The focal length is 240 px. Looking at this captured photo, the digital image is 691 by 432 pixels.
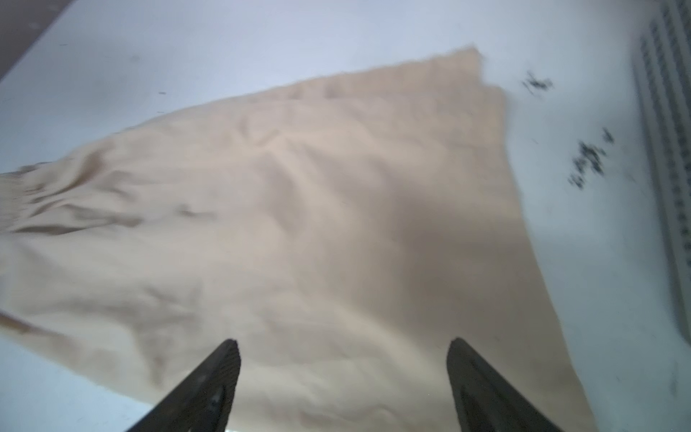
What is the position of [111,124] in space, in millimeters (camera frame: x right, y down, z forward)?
(-313, -110, 325)

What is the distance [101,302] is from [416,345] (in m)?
0.291

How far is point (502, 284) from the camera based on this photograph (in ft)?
0.655

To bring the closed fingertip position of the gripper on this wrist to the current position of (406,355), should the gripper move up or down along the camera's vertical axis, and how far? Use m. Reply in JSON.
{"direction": "down", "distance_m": 0.057}

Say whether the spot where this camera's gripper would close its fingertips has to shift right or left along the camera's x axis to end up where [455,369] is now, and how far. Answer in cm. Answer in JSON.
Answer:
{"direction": "right", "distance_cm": 4.1}

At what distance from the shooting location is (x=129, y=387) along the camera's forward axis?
214mm

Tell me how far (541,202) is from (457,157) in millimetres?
80

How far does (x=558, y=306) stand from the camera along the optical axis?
190mm

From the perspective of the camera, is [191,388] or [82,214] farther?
[82,214]

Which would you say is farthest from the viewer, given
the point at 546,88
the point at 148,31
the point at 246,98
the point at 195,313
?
the point at 148,31

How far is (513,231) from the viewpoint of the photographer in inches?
8.34

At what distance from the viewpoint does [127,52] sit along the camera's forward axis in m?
0.374

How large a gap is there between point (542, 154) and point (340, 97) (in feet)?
0.698

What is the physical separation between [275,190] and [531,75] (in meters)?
0.296

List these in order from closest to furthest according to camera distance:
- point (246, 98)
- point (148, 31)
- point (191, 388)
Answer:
point (191, 388), point (246, 98), point (148, 31)

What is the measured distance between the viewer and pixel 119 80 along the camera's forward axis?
354mm

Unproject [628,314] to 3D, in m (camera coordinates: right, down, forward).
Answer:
(0.213, 0.072, 0.182)

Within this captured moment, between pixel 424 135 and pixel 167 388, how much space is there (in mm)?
322

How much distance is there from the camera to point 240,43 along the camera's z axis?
1.119 ft

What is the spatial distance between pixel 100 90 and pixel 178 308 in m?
0.345

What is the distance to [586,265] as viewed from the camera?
0.196 metres

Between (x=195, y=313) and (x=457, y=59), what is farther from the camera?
(x=457, y=59)

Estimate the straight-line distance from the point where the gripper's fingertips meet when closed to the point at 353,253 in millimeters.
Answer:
128

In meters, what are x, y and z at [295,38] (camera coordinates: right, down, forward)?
(-0.067, -0.220, 0.329)

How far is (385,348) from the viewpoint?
0.196 meters

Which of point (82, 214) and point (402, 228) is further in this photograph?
point (82, 214)

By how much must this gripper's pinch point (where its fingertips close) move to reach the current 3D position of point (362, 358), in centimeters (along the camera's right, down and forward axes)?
(1.6, 6.0, 10.2)
